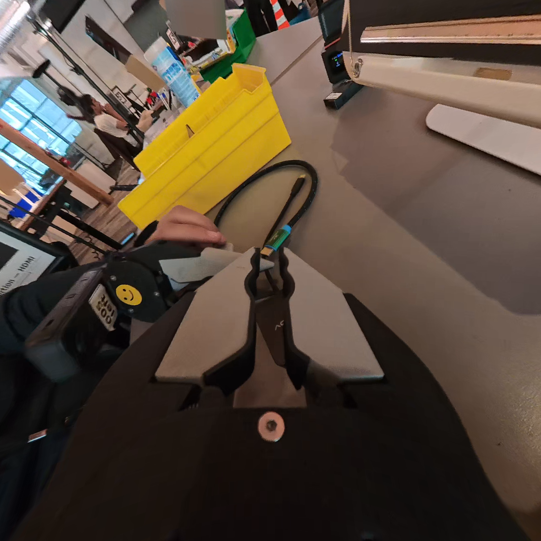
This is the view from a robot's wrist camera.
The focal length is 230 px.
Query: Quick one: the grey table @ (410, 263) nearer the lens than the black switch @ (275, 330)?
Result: Yep.
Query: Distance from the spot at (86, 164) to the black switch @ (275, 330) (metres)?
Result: 6.556
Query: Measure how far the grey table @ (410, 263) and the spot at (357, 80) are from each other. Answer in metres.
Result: 0.152
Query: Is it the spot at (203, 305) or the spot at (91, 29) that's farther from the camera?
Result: spot at (91, 29)
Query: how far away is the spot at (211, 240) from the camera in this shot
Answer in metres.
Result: 0.227
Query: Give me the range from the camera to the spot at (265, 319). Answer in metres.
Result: 0.218
